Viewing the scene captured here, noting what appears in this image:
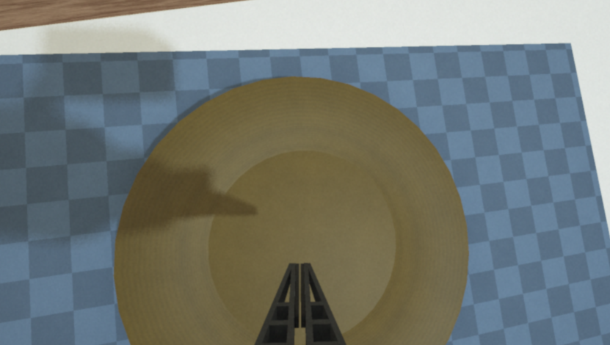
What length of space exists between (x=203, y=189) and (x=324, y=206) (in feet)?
0.25

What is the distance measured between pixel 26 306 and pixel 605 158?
1.370ft

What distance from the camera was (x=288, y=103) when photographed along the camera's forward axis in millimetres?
161

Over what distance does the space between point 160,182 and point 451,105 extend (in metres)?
0.21

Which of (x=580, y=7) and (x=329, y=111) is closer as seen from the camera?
(x=329, y=111)

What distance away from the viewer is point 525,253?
0.627 ft

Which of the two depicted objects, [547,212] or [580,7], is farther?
[580,7]

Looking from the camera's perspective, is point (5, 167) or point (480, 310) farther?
point (480, 310)

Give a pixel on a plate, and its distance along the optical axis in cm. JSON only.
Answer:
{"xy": [285, 206], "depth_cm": 16.4}

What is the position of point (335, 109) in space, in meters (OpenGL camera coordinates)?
(0.020, 0.041, -0.166)

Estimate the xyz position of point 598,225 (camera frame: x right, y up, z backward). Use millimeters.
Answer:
(235, -43, -204)

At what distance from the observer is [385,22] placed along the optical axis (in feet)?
0.63

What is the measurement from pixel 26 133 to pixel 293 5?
18.5 centimetres

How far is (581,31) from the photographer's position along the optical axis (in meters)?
0.22

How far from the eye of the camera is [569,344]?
0.19 metres

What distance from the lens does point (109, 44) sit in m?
0.16

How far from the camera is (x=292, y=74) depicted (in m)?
0.18

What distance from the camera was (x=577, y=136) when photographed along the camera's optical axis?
0.21 m
